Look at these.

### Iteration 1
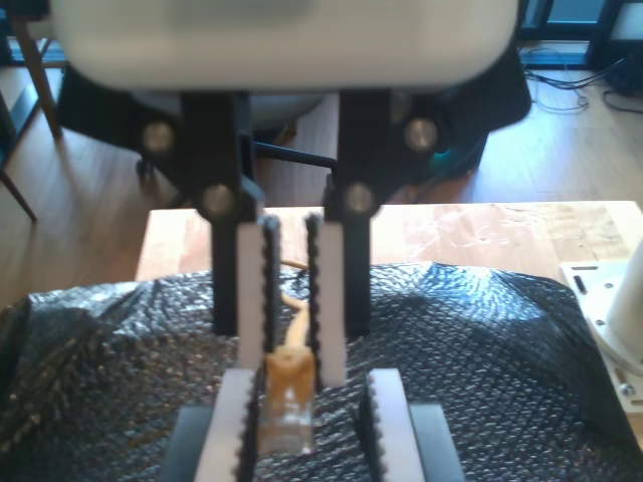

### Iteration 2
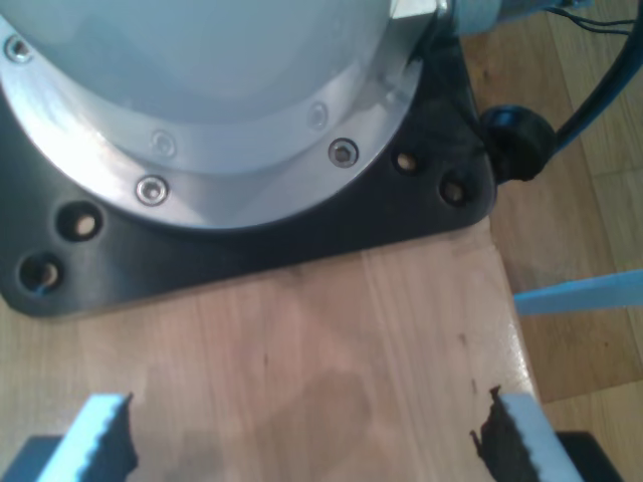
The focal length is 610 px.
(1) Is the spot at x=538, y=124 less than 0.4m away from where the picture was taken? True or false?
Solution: True.
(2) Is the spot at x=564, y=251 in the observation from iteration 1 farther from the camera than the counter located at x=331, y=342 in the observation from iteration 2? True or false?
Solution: True.
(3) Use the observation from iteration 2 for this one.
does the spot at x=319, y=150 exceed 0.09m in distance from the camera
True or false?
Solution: True.
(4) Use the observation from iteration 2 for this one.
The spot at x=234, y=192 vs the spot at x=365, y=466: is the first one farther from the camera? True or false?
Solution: False.
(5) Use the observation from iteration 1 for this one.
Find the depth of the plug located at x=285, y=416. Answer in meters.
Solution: Roughly 0.14m.
